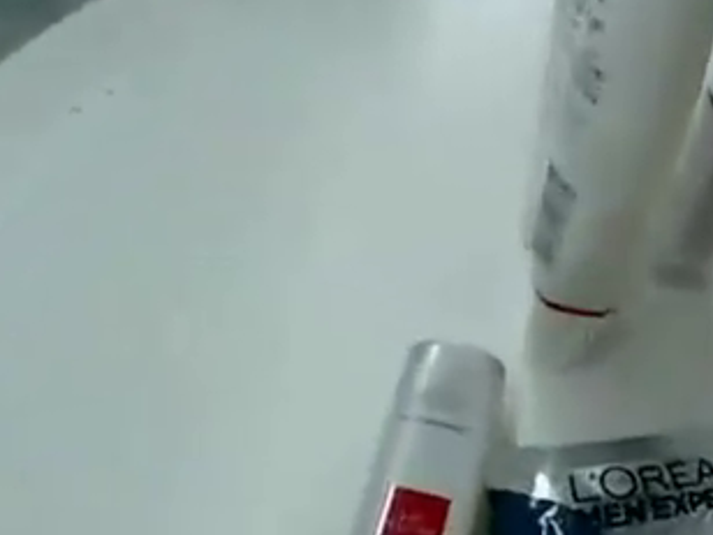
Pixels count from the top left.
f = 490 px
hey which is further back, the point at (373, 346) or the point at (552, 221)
Between the point at (373, 346) and the point at (552, 221), the one lying at greater depth is the point at (373, 346).
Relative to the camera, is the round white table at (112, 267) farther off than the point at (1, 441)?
yep
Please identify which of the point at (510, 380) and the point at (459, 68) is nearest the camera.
In the depth comparison of the point at (510, 380) and the point at (459, 68), the closer one is the point at (510, 380).
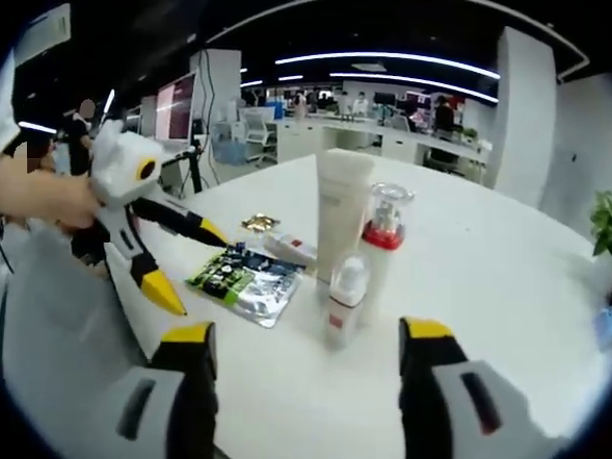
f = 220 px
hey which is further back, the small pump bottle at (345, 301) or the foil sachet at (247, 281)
Between the small pump bottle at (345, 301) and the foil sachet at (247, 281), the one lying at greater depth is the foil sachet.
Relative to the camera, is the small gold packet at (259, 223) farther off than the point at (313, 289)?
yep
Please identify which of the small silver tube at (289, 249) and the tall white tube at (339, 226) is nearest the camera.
In the depth comparison of the small silver tube at (289, 249) and the tall white tube at (339, 226), the closer one is the tall white tube.
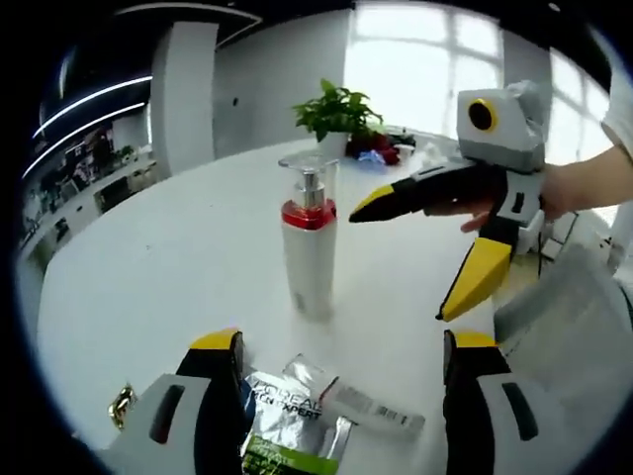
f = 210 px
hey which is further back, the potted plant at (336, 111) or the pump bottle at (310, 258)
Between the potted plant at (336, 111) and the pump bottle at (310, 258), the one lying at greater depth is the potted plant.
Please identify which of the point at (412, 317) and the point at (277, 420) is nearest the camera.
In the depth comparison of the point at (412, 317) and the point at (277, 420), the closer one is the point at (277, 420).
